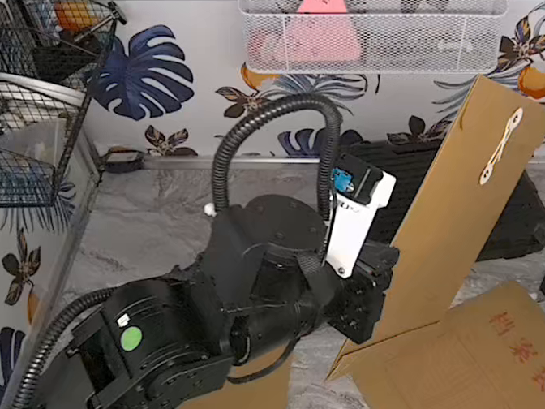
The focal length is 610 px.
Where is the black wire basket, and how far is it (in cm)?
(40, 51), 99.2 cm
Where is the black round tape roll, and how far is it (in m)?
(118, 160), 1.220 m
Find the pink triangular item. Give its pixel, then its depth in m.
(323, 12), 0.915 m
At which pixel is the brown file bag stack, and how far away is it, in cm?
(448, 393), 93.6 cm
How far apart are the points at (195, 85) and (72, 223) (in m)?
0.371
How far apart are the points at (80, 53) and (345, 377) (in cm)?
63.1
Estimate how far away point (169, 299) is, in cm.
41.2
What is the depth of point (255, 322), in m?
0.426
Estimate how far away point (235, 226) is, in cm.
38.4
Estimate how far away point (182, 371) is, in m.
0.380
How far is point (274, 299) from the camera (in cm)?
40.6
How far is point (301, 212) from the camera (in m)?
0.414
